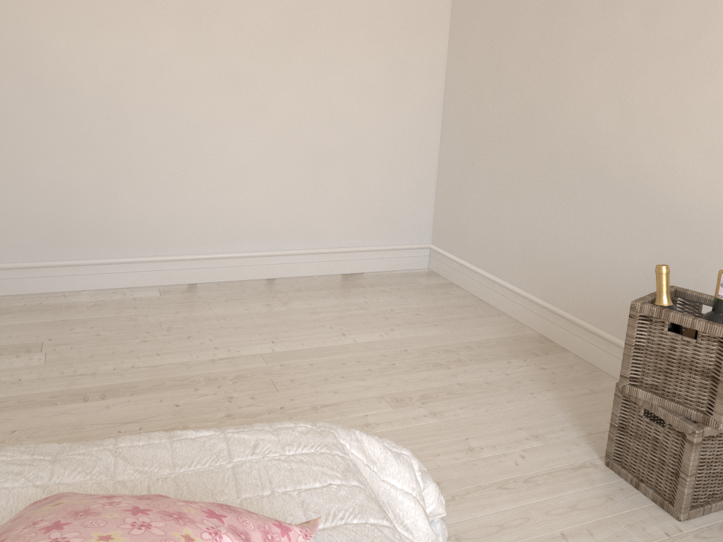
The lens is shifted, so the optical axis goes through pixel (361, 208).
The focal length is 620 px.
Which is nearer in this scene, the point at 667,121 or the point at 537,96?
the point at 667,121

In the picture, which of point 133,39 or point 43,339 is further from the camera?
point 133,39

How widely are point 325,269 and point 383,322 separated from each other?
0.75 meters

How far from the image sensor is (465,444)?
1941mm

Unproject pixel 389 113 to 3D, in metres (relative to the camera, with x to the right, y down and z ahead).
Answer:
(0.16, -0.54, 3.56)

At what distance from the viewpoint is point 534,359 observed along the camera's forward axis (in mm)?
2609

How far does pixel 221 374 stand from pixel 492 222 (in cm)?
162

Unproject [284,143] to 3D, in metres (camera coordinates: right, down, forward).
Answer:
(-0.42, -0.35, 3.36)

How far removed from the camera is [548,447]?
77.1 inches

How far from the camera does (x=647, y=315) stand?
171 cm

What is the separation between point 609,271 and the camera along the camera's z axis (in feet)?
8.26

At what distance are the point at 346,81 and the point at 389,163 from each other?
1.77 ft

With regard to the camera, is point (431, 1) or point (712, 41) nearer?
point (712, 41)

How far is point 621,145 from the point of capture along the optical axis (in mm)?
2447

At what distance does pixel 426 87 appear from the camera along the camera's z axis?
3624mm

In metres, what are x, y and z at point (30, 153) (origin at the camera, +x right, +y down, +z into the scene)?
(-1.54, -0.25, 2.89)

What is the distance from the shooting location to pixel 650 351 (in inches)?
67.6

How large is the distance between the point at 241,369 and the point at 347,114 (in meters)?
1.63

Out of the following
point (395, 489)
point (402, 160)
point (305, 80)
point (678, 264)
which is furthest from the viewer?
point (402, 160)

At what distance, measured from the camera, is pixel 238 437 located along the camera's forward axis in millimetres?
985

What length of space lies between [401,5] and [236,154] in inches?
48.5

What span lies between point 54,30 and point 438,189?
7.19 ft

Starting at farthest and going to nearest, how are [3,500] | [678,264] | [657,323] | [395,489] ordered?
[678,264], [657,323], [395,489], [3,500]
